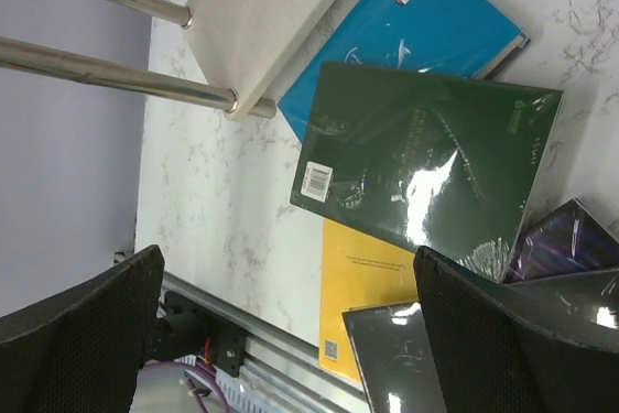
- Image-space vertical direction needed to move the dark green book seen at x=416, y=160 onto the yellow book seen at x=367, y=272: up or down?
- down
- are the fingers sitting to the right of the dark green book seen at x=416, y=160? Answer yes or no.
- no
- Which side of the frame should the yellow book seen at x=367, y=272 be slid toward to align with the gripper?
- left
